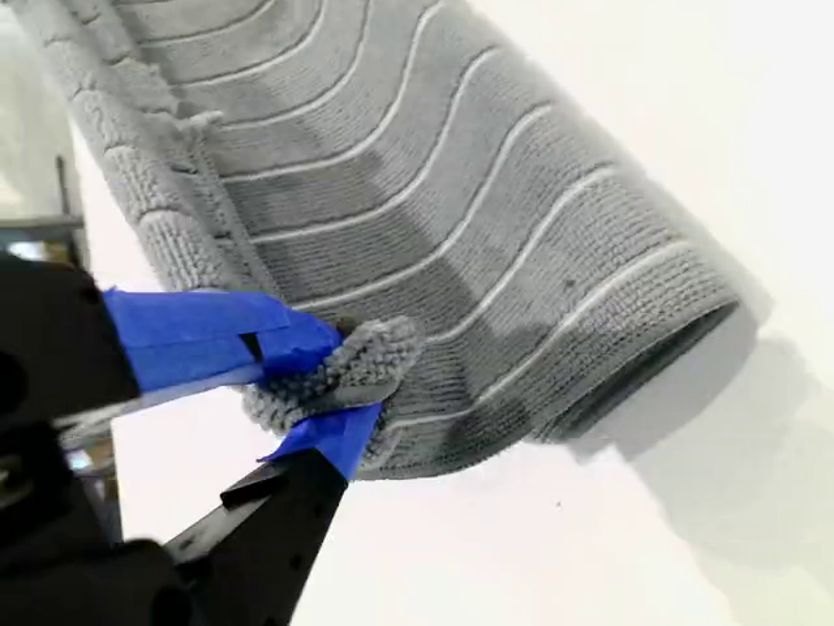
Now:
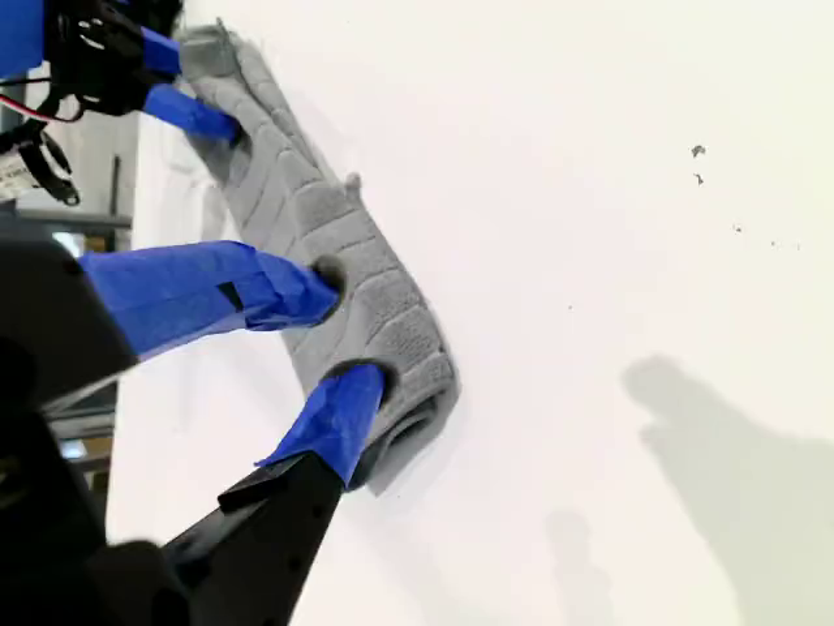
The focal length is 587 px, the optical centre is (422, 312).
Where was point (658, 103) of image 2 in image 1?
out of view
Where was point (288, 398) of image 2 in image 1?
hidden
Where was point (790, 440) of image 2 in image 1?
out of view
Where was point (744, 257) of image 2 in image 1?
out of view
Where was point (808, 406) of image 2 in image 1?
out of view
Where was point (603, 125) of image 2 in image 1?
out of view
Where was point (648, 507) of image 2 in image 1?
out of view
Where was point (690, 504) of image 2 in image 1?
out of view
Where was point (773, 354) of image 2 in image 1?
out of view
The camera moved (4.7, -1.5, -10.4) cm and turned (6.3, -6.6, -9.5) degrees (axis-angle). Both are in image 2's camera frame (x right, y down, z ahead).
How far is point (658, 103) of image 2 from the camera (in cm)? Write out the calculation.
In image 1: out of view, so can't triangulate
Depth ≈ 19.7 cm
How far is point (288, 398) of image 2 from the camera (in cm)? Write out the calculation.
In image 1: hidden, so can't triangulate
Depth ≈ 42.1 cm
